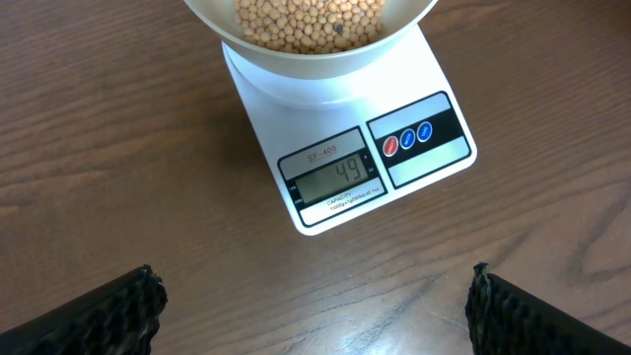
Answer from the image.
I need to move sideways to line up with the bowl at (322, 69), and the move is 3mm right.
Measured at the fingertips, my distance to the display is 151mm.
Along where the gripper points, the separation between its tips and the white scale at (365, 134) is 162mm.
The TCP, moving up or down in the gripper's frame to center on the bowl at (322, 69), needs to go 47mm up.
